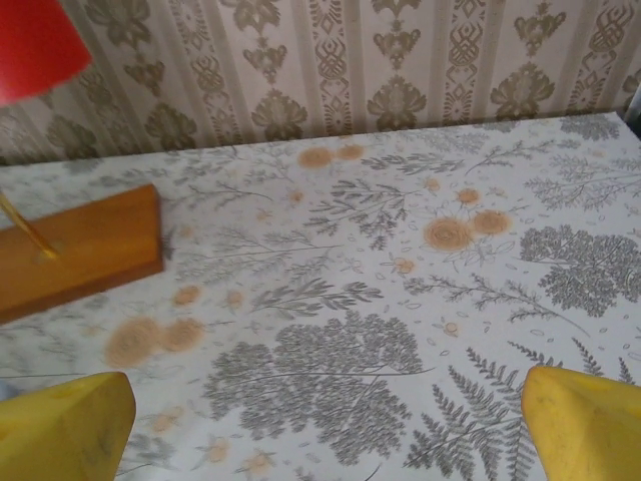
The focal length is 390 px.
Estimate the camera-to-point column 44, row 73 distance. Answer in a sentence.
Its depth is about 23.1 cm.
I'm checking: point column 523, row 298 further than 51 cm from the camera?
no
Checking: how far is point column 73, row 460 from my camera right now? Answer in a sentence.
The depth is 7.2 cm.
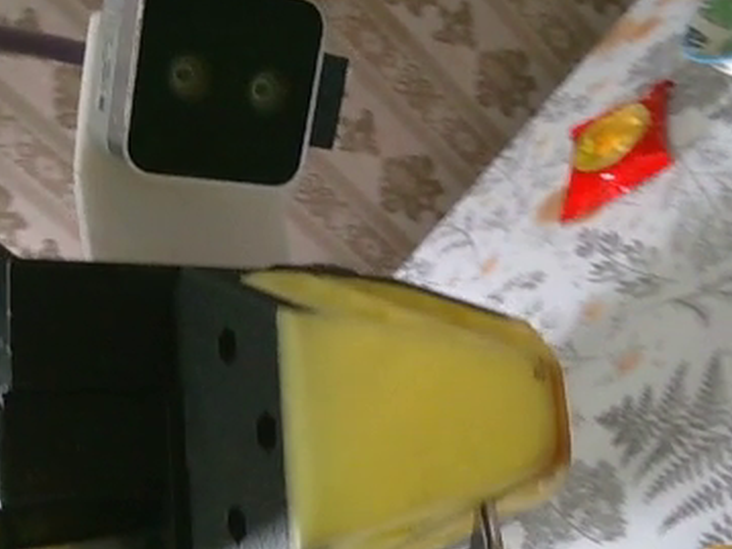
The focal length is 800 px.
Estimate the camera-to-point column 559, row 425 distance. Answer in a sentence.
Its depth is about 10.7 cm.
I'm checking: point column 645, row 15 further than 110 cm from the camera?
no
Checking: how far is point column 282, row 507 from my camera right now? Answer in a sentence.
The depth is 11.1 cm.
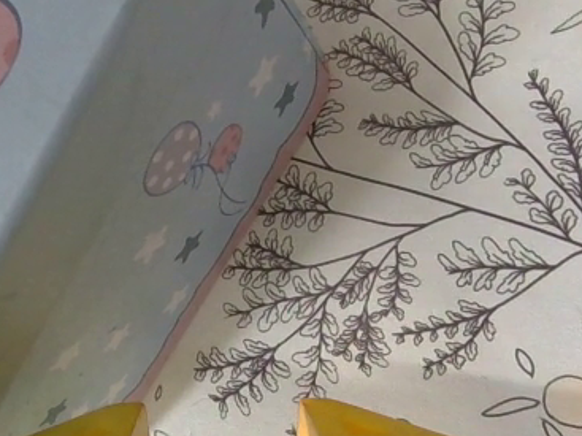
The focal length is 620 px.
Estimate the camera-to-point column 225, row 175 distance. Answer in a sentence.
Its depth is about 10.3 cm.
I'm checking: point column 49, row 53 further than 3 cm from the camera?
yes
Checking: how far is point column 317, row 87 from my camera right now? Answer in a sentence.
The depth is 11.9 cm.
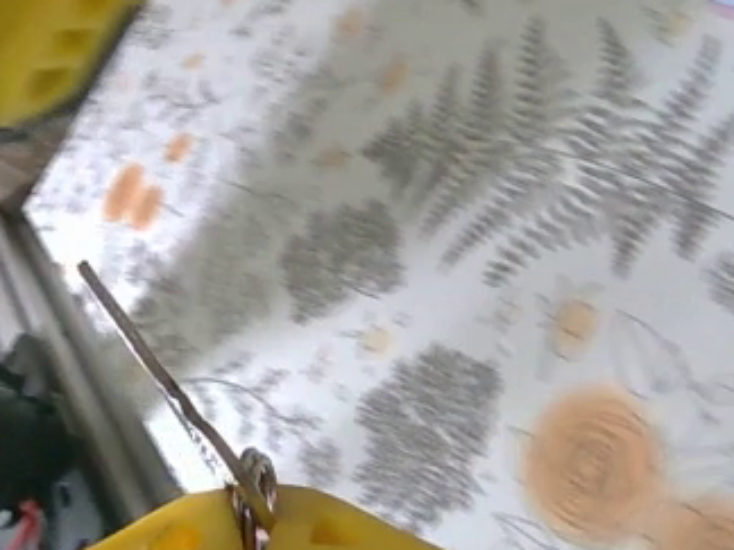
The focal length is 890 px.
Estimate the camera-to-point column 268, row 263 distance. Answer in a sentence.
Its depth is about 39.1 cm.
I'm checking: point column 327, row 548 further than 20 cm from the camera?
no
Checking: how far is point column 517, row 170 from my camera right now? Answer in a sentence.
The depth is 30.9 cm.
